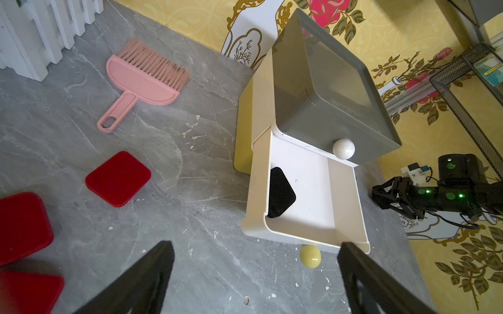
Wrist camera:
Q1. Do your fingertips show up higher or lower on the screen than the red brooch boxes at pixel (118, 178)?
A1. The fingertips are lower in the image.

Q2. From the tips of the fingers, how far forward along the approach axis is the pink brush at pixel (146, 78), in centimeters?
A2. 29.4 centimeters forward.

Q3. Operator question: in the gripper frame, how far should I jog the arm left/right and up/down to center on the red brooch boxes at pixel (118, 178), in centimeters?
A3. Move 18.3 centimeters to the left and 4.9 centimeters down.

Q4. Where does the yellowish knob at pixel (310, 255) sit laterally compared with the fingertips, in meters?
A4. Looks like 0.078 meters to the right.

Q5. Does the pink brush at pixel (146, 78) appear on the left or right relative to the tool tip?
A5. I'm going with left.

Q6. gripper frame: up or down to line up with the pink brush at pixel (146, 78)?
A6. In gripper coordinates, the vertical direction toward the pink brush at pixel (146, 78) is up.

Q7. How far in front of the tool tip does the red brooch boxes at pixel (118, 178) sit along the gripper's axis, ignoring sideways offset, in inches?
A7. Approximately 5.3 inches.

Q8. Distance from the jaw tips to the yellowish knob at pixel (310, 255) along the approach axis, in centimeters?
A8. Something like 9.2 centimeters.

